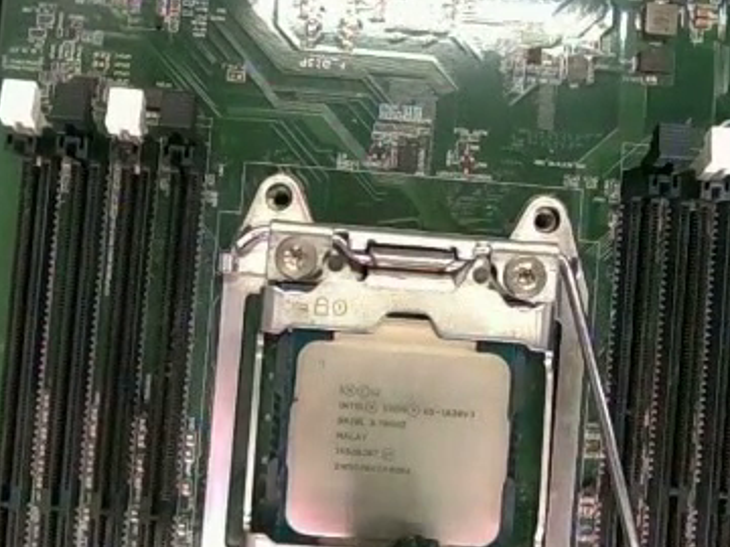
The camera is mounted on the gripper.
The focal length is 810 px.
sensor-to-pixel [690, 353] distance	17 centimetres
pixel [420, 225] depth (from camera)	17 centimetres
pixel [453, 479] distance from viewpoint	16 centimetres
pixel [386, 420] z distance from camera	16 centimetres
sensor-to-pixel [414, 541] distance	15 centimetres
